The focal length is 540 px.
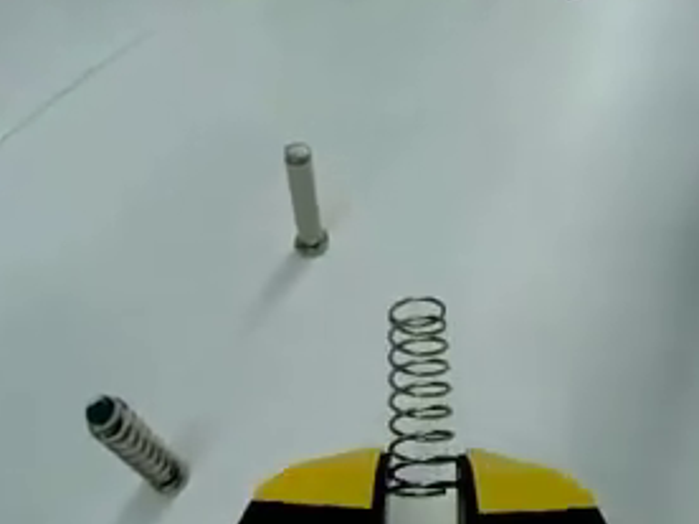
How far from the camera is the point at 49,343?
0.783 ft

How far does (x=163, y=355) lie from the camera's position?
231 millimetres

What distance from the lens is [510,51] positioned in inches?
15.53

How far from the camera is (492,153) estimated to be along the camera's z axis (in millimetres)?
307

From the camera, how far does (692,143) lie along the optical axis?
30.1 centimetres

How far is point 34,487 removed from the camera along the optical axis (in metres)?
0.188

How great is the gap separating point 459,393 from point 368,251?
3.44 inches

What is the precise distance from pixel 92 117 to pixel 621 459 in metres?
0.411

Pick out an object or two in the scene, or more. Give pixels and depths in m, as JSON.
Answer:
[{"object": "spring", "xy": [421, 396], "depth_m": 0.209}]

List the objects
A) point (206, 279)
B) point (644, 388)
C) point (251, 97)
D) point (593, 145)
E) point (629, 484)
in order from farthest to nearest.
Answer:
1. point (251, 97)
2. point (593, 145)
3. point (206, 279)
4. point (644, 388)
5. point (629, 484)

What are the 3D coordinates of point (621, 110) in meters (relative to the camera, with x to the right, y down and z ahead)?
(0.190, -0.106, 0.330)

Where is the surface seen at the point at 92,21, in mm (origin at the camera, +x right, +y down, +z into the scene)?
(-313, -268, 532)

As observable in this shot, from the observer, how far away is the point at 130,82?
1.347ft

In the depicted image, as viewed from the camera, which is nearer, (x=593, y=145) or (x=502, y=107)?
(x=593, y=145)

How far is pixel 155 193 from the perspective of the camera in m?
0.307

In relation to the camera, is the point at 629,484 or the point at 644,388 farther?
the point at 644,388

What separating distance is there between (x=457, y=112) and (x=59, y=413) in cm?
29.3

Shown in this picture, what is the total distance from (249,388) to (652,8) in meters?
0.545
